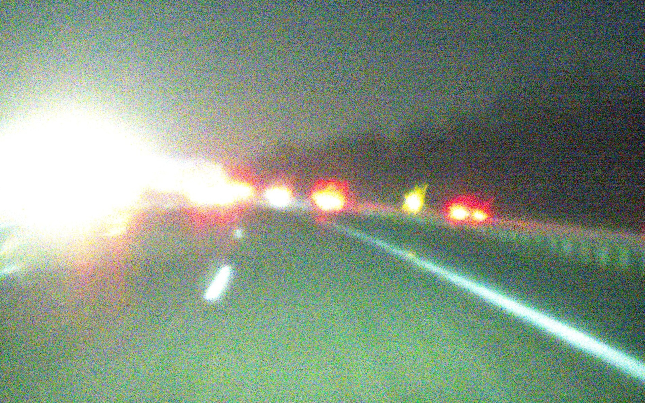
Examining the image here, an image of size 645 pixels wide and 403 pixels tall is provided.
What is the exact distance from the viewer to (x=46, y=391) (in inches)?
332

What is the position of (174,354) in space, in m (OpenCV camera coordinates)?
(-1.29, 1.38, 10.16)

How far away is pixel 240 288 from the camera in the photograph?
1688cm

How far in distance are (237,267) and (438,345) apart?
33.1 ft

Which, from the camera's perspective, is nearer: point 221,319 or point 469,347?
point 469,347

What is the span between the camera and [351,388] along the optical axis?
28.4 ft

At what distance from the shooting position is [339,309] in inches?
553

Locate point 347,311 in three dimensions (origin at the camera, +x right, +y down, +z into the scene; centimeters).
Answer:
(31, 134, 1354)

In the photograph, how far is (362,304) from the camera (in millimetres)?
14782

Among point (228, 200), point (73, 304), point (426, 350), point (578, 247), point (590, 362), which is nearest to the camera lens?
point (590, 362)

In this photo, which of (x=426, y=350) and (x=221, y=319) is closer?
(x=426, y=350)

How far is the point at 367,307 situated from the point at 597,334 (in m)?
3.38

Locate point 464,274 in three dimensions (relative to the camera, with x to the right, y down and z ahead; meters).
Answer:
(2.44, 1.29, 19.45)

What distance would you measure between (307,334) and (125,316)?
2.63 metres

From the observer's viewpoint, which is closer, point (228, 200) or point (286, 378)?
point (286, 378)

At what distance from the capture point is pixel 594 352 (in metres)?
10.7

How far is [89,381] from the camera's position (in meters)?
8.89

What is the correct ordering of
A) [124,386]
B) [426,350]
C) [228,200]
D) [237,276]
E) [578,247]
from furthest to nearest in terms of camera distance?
[228,200] → [578,247] → [237,276] → [426,350] → [124,386]

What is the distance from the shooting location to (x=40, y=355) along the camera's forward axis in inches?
410

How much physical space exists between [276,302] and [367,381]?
6.17 m

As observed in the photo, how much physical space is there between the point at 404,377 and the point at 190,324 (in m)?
3.85

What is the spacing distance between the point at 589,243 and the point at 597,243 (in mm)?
224

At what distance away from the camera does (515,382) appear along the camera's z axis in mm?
8987
